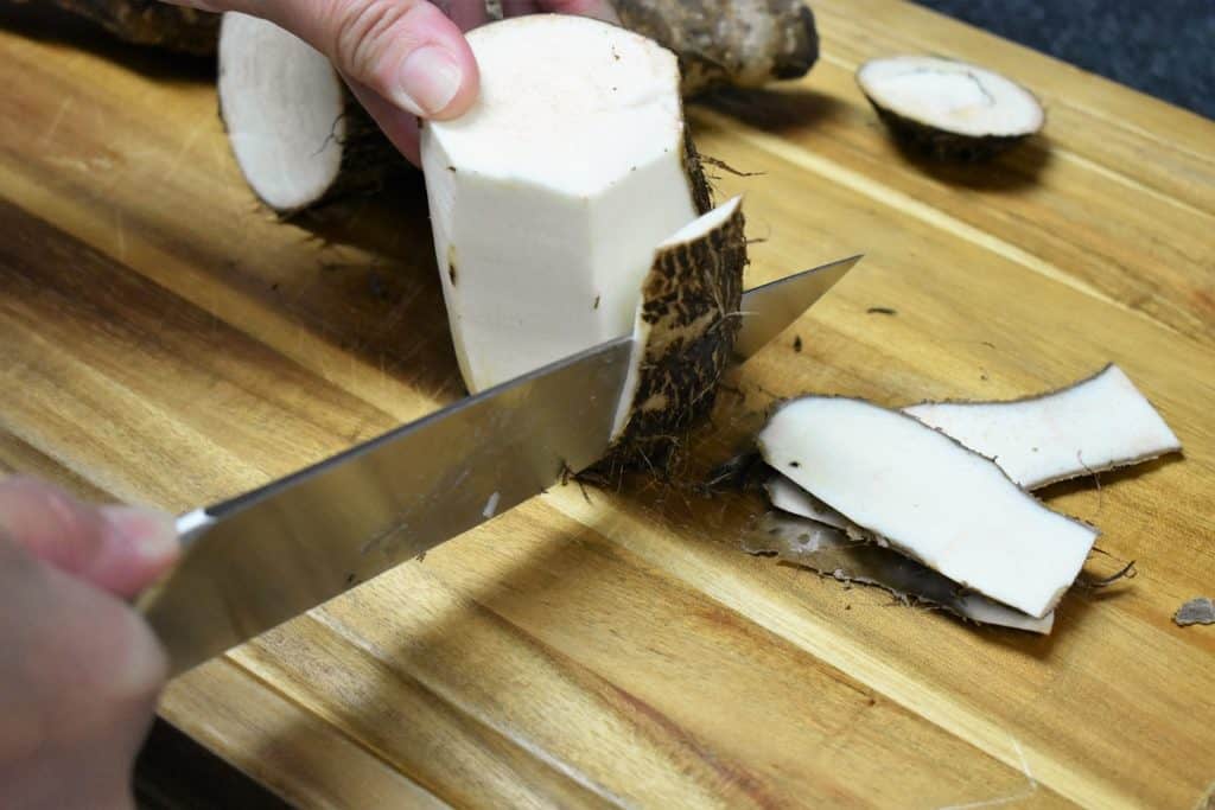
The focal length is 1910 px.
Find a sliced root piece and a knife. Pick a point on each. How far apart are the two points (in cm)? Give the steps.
Sliced root piece: pixel (583, 218), depth ≈ 43.5 cm
Knife: pixel (408, 490), depth ≈ 42.1 cm
Offset across the image ≈ 7.2 cm
Depth offset = 43.5 − 42.1 = 1.4 cm
Distance = √(offset across the image² + depth offset²) = √(7.2² + 1.4²) = 7.3 cm
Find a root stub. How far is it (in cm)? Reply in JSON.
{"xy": [949, 107], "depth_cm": 59.5}
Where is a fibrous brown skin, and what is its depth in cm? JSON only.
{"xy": [876, 568], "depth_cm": 45.8}
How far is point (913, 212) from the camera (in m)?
0.573
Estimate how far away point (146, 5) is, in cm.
58.0
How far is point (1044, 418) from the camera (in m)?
0.494
